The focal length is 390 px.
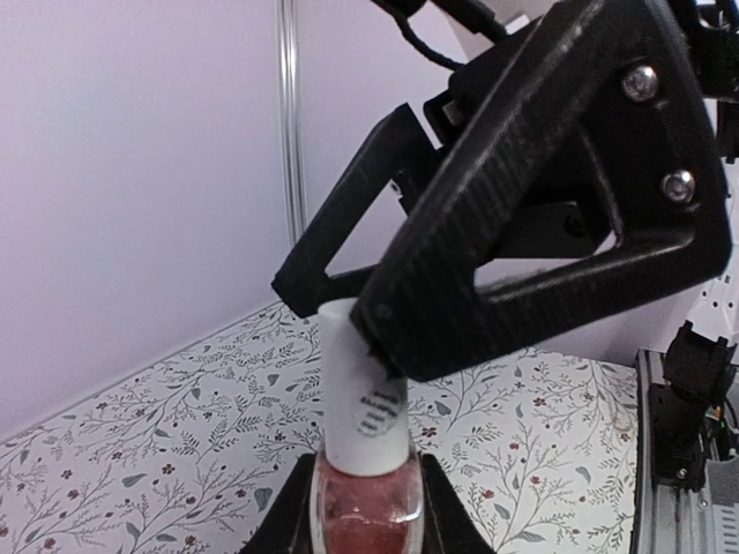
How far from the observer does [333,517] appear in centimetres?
6.5

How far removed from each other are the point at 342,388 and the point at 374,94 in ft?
2.366

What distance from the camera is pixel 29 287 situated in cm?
42.1

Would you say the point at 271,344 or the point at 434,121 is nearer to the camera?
the point at 434,121

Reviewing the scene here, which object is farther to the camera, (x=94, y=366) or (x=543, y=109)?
(x=94, y=366)

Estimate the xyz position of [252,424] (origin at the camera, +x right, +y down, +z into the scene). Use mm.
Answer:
(-145, 195, 465)

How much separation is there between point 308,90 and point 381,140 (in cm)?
74.0

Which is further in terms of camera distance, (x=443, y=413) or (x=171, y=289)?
(x=171, y=289)

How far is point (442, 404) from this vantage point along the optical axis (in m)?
0.494

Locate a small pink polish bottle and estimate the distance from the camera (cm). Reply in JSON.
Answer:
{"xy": [370, 507], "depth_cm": 6.4}

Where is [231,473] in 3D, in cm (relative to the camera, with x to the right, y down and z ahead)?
(-14.9, 22.4, 38.1)

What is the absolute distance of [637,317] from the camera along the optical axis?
1.816 feet

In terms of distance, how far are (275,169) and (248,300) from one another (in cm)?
28.6

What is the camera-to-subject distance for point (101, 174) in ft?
1.630

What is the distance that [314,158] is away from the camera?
814 millimetres

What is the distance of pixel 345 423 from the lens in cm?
6.6

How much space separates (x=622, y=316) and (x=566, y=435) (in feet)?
0.902

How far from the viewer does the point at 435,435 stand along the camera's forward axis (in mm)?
439
